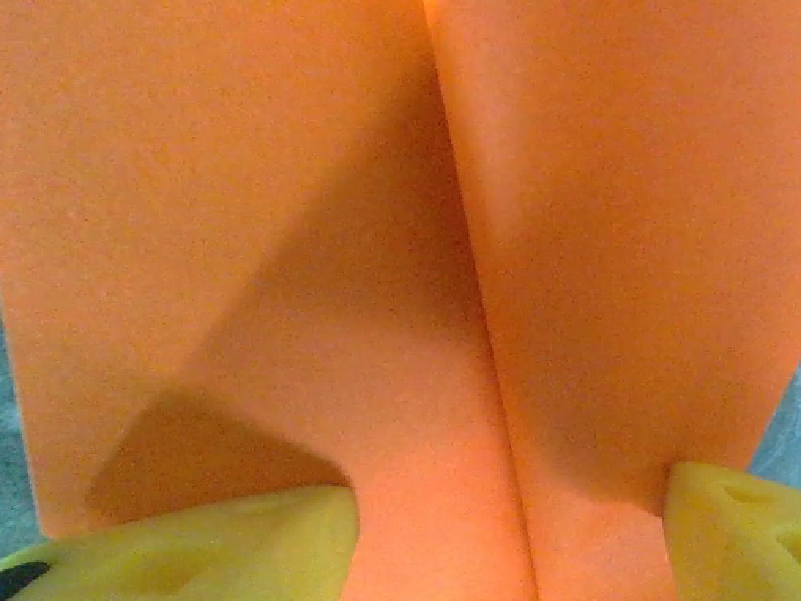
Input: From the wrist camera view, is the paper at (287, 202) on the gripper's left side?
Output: yes
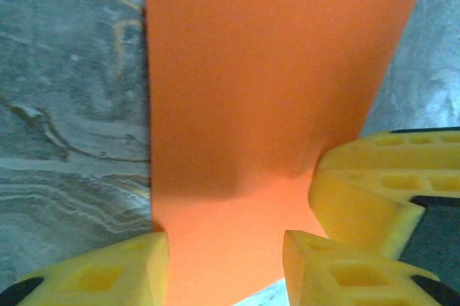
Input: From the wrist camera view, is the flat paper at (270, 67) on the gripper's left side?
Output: no
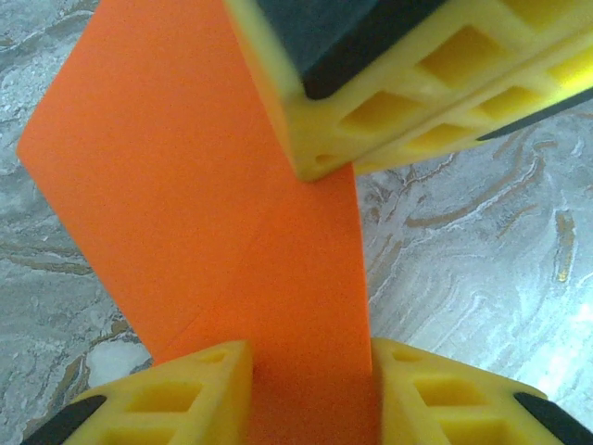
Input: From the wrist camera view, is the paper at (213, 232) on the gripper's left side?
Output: yes
